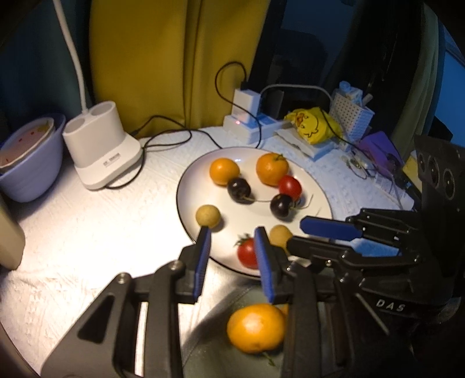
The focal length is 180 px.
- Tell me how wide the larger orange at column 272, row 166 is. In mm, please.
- 38 millimetres
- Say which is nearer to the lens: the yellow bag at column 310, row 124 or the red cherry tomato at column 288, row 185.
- the red cherry tomato
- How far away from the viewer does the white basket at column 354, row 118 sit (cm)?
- 33.9 centimetres
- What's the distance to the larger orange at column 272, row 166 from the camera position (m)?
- 0.214 metres
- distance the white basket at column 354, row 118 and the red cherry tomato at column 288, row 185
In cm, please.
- 32.3 centimetres
